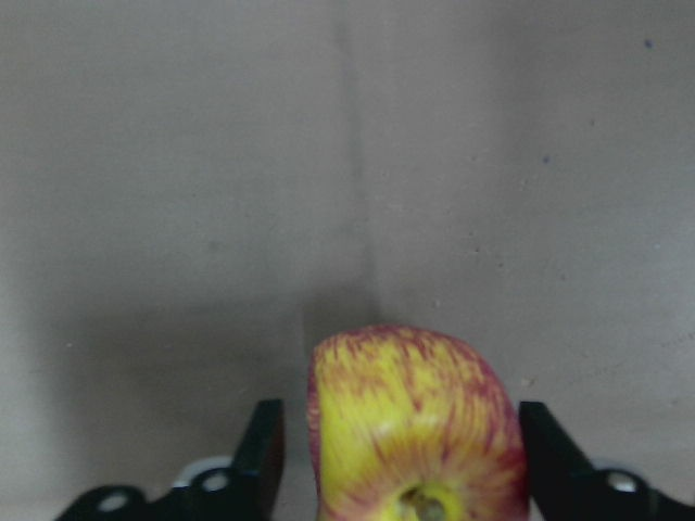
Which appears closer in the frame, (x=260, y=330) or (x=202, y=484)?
(x=202, y=484)

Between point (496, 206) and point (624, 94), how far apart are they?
56 mm

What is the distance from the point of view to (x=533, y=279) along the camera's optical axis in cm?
17.6

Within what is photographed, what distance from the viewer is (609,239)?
17.5cm

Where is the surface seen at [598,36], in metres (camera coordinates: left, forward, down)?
(-0.081, 0.165, -0.074)

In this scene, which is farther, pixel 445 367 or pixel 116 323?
pixel 116 323

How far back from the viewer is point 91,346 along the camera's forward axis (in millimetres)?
175

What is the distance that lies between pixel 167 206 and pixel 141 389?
0.066m

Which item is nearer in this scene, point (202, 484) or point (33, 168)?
point (202, 484)

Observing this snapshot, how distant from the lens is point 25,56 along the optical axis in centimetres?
16.0

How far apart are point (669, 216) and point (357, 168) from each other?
0.110m

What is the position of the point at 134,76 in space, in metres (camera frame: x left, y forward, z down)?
(0.071, 0.162, -0.059)

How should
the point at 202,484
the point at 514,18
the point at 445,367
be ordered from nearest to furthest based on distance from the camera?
1. the point at 202,484
2. the point at 445,367
3. the point at 514,18

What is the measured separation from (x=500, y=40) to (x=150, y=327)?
6.00 inches

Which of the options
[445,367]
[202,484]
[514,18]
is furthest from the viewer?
[514,18]

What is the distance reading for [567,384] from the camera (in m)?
0.182

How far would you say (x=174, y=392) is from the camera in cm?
17.9

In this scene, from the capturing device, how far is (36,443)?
18.0cm

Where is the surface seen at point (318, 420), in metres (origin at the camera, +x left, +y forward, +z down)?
(0.009, 0.131, 0.042)

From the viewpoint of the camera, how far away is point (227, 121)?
0.165m

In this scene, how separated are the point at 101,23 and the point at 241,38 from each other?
0.146 ft

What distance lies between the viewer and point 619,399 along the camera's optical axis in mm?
184

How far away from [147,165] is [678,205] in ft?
0.596
